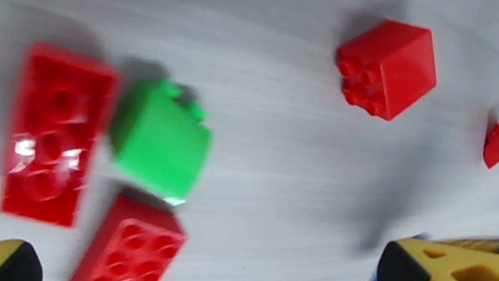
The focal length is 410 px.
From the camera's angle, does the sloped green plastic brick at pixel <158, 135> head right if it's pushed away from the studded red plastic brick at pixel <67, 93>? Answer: Yes
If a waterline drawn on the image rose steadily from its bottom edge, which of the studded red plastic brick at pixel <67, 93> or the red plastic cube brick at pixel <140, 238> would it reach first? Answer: The red plastic cube brick
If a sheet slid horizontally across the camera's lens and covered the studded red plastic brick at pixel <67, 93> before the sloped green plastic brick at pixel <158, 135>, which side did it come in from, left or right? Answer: Left
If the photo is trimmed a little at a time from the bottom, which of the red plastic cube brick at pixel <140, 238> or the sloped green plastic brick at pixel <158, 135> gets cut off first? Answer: The red plastic cube brick
